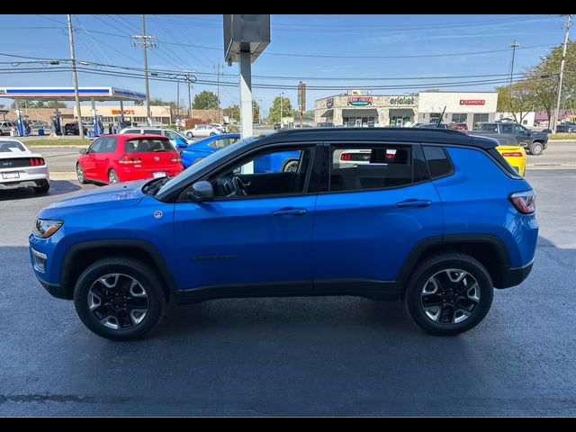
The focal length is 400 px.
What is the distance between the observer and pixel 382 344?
347 cm

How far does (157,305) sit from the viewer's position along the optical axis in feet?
11.3

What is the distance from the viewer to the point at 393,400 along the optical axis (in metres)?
2.75

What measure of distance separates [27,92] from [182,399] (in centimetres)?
4978

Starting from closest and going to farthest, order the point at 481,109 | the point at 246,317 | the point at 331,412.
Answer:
the point at 331,412 < the point at 246,317 < the point at 481,109

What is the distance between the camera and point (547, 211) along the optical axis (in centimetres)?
845

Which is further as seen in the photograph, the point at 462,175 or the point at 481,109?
the point at 481,109

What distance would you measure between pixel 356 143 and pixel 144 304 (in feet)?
7.69

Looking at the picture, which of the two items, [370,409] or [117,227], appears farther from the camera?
[117,227]

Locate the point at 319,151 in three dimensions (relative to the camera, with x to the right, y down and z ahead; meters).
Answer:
(0.27, -0.56, 3.46)

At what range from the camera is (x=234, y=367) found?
10.3 feet

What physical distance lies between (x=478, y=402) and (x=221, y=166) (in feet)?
8.71

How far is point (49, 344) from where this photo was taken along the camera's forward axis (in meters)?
3.50

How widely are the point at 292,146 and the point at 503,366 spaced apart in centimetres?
249

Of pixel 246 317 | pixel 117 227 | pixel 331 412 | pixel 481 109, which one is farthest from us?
pixel 481 109

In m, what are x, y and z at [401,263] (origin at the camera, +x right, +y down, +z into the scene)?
(0.98, 0.41, 3.42)

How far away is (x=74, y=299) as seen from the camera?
3404 mm

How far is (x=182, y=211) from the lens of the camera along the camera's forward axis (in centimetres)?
329

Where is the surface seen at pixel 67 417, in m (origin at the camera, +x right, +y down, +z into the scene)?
(-1.45, 1.33, 2.62)

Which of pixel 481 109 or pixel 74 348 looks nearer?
pixel 74 348

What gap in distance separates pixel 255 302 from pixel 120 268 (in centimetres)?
151

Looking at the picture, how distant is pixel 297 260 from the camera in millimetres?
3373

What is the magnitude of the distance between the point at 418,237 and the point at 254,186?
196cm
